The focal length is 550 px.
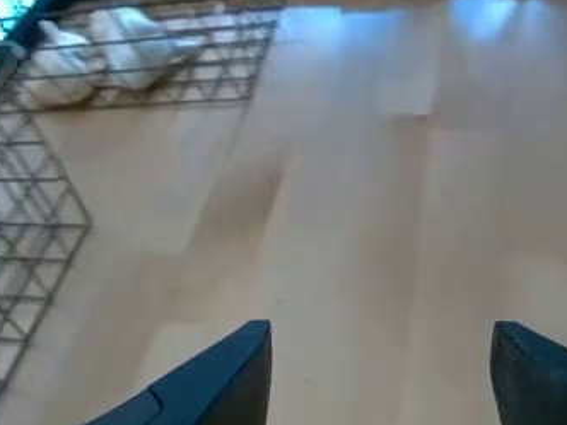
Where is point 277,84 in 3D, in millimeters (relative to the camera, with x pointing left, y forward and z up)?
(3, 435, 98)

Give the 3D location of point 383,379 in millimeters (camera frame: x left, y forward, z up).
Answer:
(-49, 261, -82)

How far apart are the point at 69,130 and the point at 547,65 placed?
0.365 m

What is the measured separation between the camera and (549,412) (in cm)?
7.7

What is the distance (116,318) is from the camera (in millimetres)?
327

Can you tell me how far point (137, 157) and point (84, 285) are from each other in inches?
4.33

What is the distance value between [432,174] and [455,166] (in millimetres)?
15

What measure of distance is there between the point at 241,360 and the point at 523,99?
0.338 metres

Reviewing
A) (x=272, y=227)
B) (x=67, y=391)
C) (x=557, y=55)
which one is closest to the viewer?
(x=67, y=391)

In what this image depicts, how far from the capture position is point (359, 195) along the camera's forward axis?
1.122 feet

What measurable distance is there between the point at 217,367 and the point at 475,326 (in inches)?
8.53

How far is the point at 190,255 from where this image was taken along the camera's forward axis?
0.345 meters

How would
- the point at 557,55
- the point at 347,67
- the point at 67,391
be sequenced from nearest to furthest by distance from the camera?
the point at 67,391, the point at 557,55, the point at 347,67

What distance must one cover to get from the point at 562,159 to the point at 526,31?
0.134 m

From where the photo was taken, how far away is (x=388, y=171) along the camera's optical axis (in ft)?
1.144

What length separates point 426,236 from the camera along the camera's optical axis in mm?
309

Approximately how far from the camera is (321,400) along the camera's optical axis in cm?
26.3

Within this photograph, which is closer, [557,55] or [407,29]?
[557,55]

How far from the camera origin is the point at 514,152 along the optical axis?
33.3 centimetres

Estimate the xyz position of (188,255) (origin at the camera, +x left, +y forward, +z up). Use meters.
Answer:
(0.057, 0.345, -0.027)

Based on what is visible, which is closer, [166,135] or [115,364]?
[115,364]

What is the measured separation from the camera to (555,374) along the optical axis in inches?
2.95

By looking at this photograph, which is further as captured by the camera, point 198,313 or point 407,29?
point 407,29
